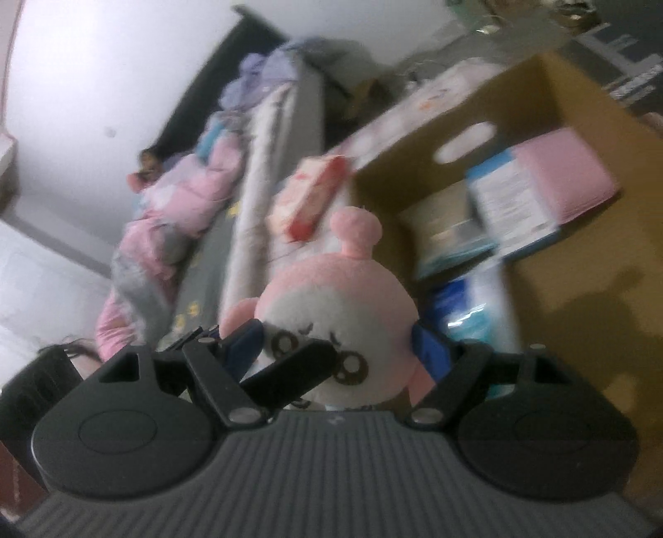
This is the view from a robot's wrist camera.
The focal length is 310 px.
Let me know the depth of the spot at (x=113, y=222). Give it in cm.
around 295 centimetres
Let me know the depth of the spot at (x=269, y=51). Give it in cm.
around 153 centimetres
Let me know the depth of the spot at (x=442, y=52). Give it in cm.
around 135 centimetres
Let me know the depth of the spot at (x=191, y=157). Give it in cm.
around 129 centimetres
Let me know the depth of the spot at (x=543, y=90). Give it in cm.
around 25 centimetres
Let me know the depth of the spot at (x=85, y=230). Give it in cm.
around 304 centimetres
